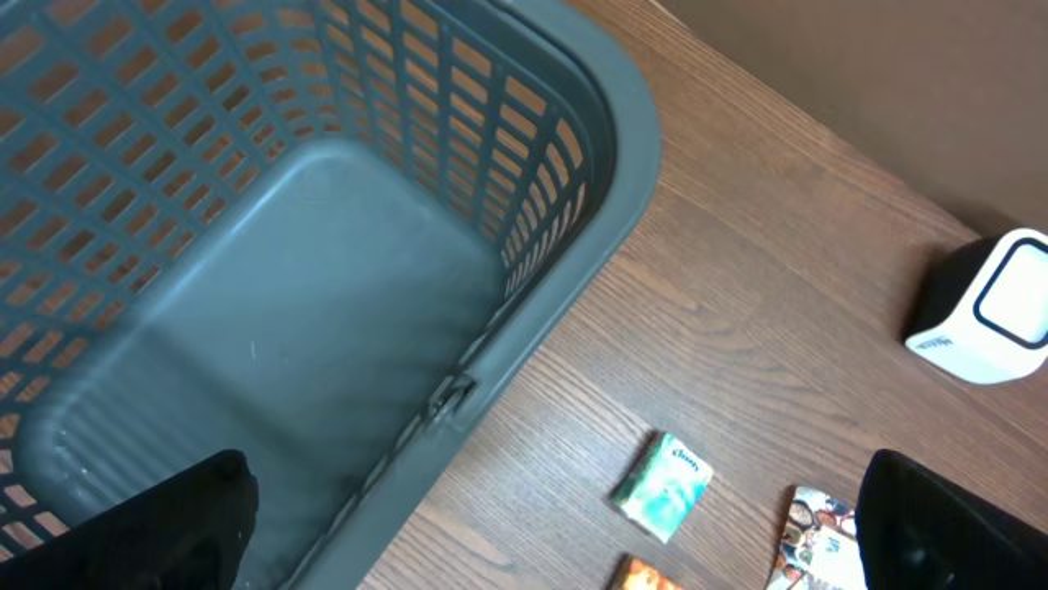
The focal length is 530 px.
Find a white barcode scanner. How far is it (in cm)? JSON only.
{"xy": [980, 320], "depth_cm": 46.6}
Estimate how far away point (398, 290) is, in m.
0.472
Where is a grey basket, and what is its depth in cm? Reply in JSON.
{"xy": [325, 186], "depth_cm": 48.5}
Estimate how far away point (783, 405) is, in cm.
49.7
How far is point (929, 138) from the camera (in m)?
0.522
